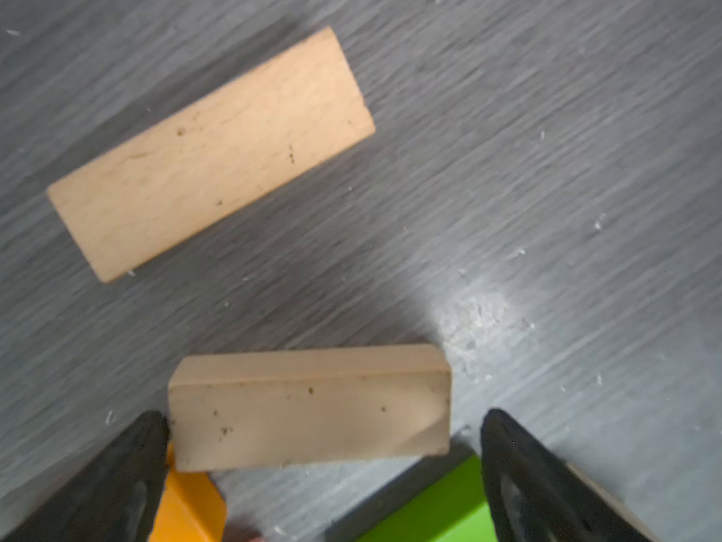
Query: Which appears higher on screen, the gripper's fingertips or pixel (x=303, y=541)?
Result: the gripper's fingertips
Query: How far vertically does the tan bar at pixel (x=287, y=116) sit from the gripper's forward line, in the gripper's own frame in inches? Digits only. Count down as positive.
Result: -2.9
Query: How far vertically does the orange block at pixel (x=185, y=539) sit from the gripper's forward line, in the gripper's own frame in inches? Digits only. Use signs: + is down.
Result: 1.0
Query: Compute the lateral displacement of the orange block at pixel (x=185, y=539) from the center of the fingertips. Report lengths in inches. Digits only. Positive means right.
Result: -1.4
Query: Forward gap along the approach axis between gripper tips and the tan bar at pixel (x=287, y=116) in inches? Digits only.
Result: 0.9
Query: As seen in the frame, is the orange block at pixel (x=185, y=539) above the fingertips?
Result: no
